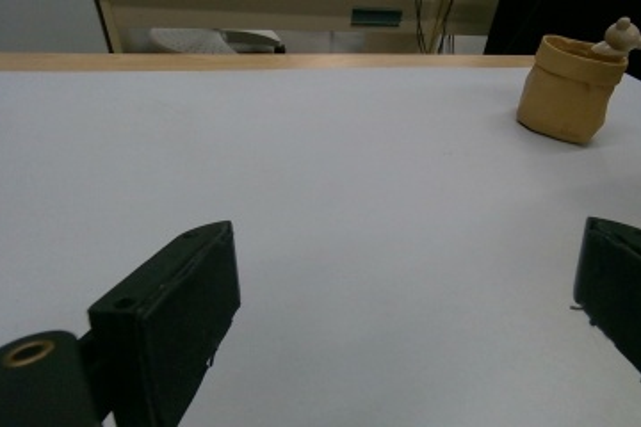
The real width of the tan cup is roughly 2.8 inches.
